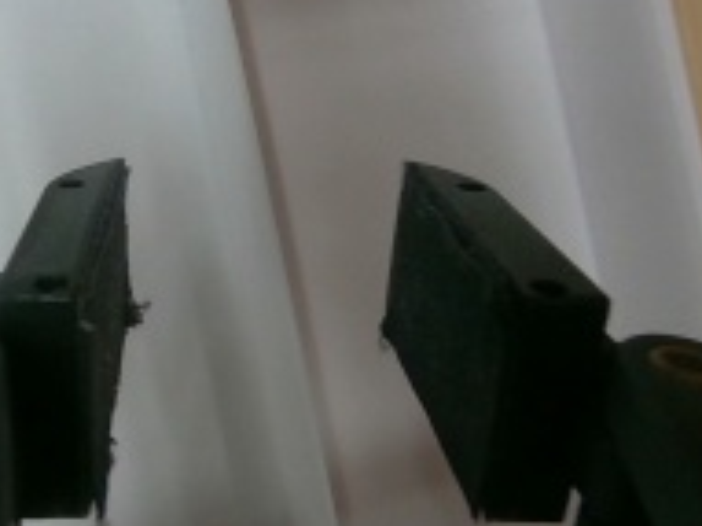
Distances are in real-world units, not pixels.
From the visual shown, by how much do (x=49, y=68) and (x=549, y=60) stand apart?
103mm

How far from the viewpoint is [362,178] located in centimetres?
16.5

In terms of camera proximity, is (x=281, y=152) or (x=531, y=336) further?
(x=281, y=152)

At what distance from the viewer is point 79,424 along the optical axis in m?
0.074

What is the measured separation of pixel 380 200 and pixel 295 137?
22 millimetres

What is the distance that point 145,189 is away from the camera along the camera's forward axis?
0.150 m

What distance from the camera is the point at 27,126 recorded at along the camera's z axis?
0.141 m

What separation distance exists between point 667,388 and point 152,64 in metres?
0.109

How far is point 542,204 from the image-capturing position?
17.8 cm

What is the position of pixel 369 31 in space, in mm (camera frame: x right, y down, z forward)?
(4, -47, 163)

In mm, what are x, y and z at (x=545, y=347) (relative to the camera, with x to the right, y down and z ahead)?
(17, 8, 79)

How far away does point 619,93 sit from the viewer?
16.4 centimetres

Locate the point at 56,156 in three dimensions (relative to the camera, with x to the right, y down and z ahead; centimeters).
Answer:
(-5.5, -2.0, 14.4)

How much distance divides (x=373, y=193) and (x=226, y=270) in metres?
0.034

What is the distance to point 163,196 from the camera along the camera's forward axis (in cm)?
15.1

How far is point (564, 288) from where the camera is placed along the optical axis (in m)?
0.081

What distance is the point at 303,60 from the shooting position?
0.159 metres

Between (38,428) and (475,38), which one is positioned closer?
(38,428)

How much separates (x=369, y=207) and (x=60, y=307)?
0.102 meters
